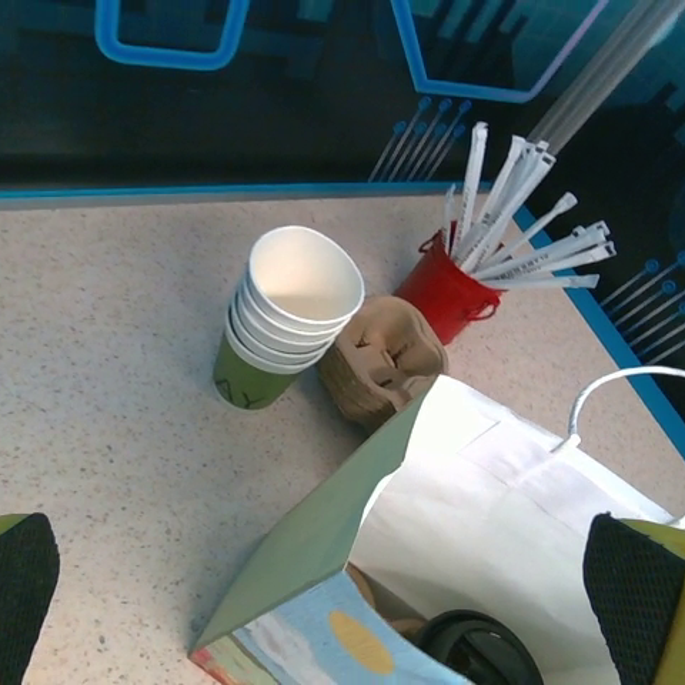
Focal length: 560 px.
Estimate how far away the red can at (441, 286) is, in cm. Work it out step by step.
Real size ≈ 8.5 cm
Edges: (419, 264), (474, 320)
Apparent size = √((474 − 419)² + (320 − 264)²) = 78 px
Depth = focal length × real size ÷ apparent size = 560 × 8.5 ÷ 78 = 61.0 cm
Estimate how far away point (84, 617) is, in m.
0.39
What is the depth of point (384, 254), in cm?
71.6
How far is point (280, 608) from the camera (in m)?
0.24
